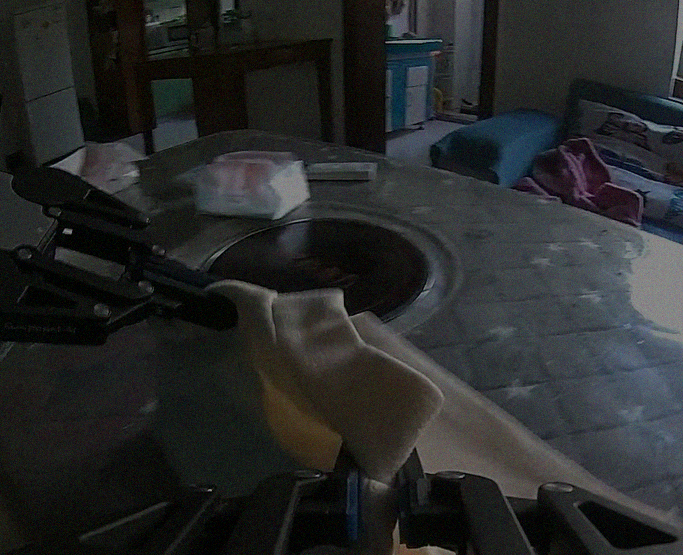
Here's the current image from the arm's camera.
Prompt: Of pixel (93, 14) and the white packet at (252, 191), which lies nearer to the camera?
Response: white packet at (252, 191)

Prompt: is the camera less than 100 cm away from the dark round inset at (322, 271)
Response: Yep.

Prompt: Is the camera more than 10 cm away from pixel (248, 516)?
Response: Nope.

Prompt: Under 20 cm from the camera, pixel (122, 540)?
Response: Yep.

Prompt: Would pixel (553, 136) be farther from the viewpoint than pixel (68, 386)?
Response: Yep.

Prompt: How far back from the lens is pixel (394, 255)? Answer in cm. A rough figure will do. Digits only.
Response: 53

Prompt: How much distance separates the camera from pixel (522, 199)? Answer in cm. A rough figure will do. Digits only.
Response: 66

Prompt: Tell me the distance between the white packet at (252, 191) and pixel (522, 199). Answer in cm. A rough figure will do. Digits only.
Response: 37

